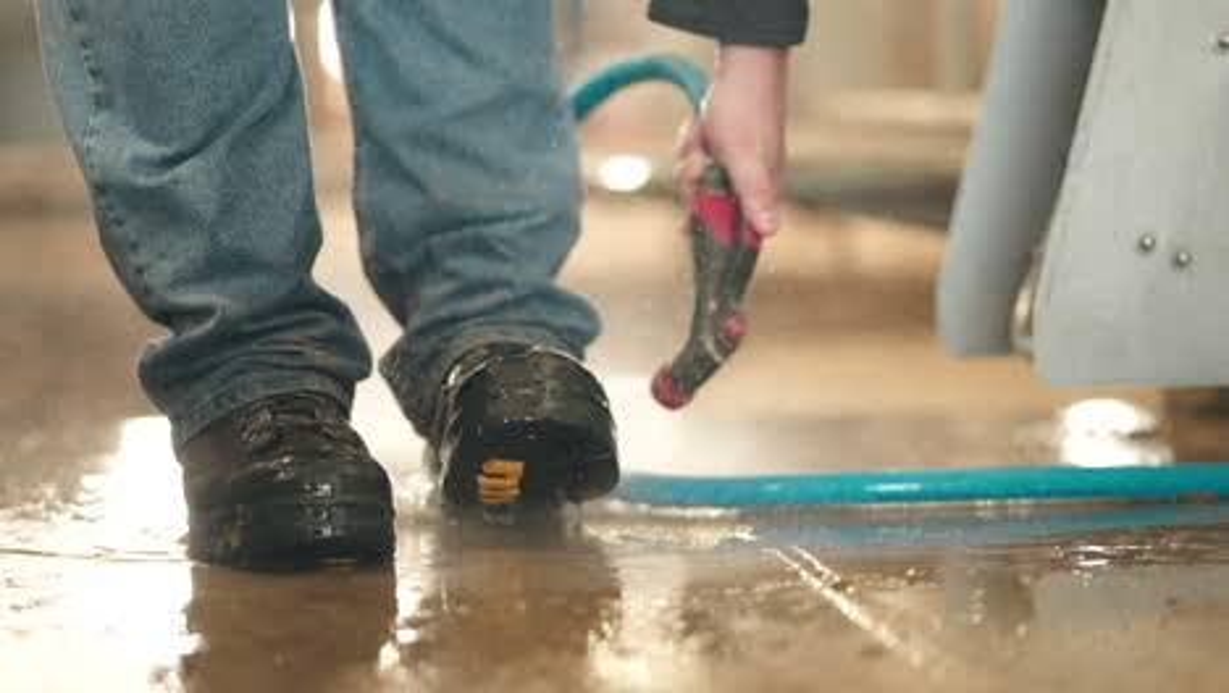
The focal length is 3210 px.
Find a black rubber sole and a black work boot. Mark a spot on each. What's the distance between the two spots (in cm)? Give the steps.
Black rubber sole: at (295, 536), depth: about 179.6 cm
Black work boot: at (287, 489), depth: about 181.4 cm
Difference in the image plane: about 2.6 cm
Depth difference = 181.4 - 179.6 = 1.8 cm
Total distance = sqrt(difference in the image plane^2 + depth difference^2) = sqrt(2.6^2 + 1.8^2) = 3.2 cm
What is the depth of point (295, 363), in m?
1.92
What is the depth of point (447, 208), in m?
2.06
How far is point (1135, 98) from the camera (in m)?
1.94
